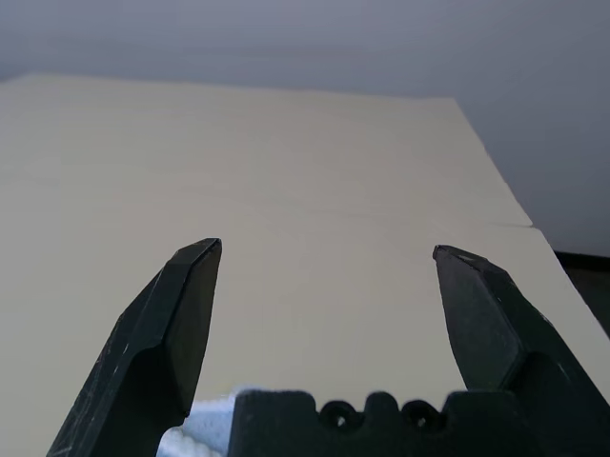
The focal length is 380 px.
measured distance the surface at (579, 383) to the surface at (560, 412) (cm) = 0.7
the surface at (550, 340) / the surface at (494, 383) distance (cm) = 1.6
viewer distance to the surface at (550, 340) (cm) = 7.7
the surface at (579, 383) depth (cm) = 6.8
farthest of the surface at (431, 424) and the surface at (494, 383) = surface at (494, 383)
the surface at (550, 382) range from camera (cm) = 7.3
proximity winner the surface at (439, 327) vs the surface at (560, 412) = surface at (560, 412)
